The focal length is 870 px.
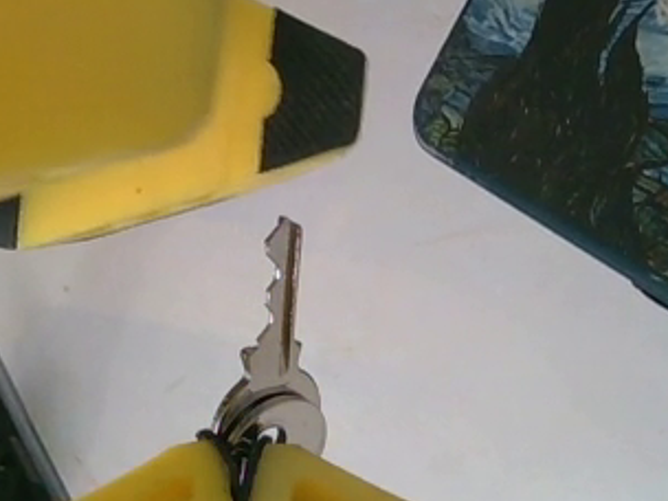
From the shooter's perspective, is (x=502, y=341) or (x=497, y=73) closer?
(x=497, y=73)

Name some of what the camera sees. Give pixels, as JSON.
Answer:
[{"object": "silver key", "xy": [284, 299]}]

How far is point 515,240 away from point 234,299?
0.484 ft

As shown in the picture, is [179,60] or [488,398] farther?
[488,398]

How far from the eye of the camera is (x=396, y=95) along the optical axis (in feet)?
1.138

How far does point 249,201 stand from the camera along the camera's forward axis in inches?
15.84

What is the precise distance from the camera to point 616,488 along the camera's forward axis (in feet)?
0.839

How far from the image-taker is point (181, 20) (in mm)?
70

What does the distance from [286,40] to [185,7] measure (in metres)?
0.054

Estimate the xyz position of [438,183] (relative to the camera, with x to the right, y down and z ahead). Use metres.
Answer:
(0.038, -0.025, 0.323)

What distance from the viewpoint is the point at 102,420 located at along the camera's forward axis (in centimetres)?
45.5

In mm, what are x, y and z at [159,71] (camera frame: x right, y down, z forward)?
(-14, -15, 69)

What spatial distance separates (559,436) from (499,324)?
4.1 cm

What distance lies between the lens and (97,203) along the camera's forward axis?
0.444 ft

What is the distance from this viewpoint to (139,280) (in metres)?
0.457

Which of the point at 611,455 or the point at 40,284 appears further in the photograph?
the point at 40,284

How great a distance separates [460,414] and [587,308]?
0.056m

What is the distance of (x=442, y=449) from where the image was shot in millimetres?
299
